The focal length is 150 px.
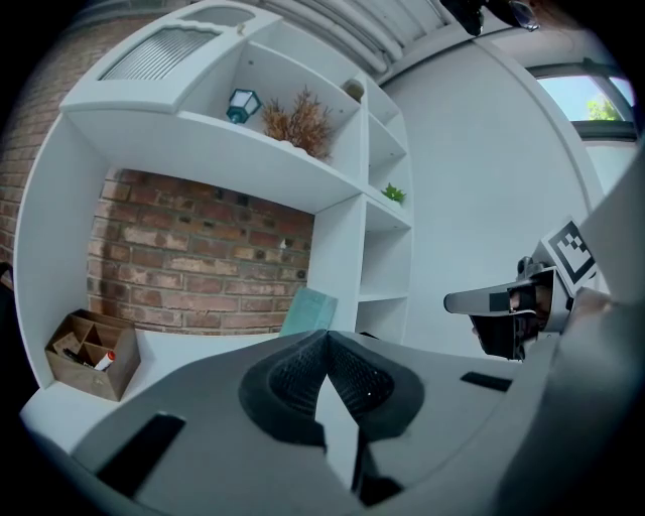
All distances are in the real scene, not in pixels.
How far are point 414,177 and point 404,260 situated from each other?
388mm

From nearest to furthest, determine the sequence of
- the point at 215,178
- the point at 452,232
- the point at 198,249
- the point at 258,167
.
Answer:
the point at 258,167 → the point at 215,178 → the point at 198,249 → the point at 452,232

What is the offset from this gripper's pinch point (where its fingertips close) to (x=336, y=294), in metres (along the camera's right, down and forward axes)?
(0.022, 0.045, 0.262)

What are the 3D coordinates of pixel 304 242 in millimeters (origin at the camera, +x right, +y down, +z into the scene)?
(-76, -52, 603)

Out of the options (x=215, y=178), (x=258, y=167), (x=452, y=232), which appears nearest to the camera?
(x=258, y=167)

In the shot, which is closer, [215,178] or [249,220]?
[215,178]

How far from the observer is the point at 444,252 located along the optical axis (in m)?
0.476

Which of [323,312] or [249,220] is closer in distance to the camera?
[323,312]

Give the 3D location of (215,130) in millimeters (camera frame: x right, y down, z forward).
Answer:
(-172, -198, 169)

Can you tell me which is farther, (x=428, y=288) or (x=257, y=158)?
(x=428, y=288)

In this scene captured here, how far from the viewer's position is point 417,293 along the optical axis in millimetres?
525

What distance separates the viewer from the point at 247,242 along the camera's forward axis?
1.562ft

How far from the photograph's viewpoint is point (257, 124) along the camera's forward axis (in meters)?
0.331

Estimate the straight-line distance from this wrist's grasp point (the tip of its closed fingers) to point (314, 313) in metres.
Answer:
0.253

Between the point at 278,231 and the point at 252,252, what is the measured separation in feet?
0.399

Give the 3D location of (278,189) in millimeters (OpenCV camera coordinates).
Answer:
(-119, -172, 373)

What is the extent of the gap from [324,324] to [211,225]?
0.438 meters

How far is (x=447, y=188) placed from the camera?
0.477 meters

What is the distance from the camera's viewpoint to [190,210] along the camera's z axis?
0.367m

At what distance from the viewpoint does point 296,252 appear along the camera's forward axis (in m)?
0.583

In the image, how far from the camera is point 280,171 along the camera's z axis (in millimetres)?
292

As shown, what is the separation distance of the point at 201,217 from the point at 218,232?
7.2cm

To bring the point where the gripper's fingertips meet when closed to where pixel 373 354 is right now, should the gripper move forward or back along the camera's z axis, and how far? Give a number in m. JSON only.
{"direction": "back", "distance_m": 0.043}

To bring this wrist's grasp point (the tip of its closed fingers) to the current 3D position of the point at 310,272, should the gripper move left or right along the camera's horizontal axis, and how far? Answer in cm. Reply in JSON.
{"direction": "left", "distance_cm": 5.0}

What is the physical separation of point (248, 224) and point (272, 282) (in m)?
0.220

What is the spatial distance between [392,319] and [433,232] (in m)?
0.368

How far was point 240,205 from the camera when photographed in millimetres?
458
